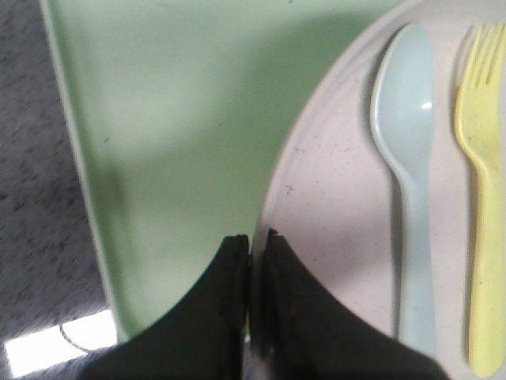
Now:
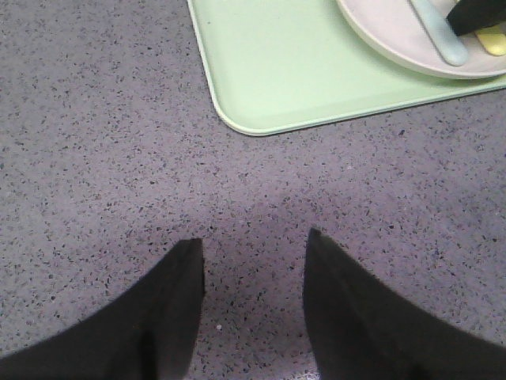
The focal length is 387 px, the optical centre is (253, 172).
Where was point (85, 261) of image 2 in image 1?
out of view
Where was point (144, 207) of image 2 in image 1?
out of view
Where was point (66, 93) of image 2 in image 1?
out of view
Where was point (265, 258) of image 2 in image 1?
out of view
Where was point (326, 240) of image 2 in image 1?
on the gripper
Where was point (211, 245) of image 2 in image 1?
out of view
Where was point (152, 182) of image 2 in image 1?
out of view
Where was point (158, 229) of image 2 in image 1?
out of view
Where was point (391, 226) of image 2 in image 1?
out of view
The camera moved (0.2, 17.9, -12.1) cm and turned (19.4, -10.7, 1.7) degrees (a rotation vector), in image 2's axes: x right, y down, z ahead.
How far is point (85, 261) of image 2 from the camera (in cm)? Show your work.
In image 1: out of view, so can't triangulate
Depth ~ 25.1 cm
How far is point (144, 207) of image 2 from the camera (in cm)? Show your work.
In image 1: out of view, so can't triangulate
Depth ~ 26.7 cm
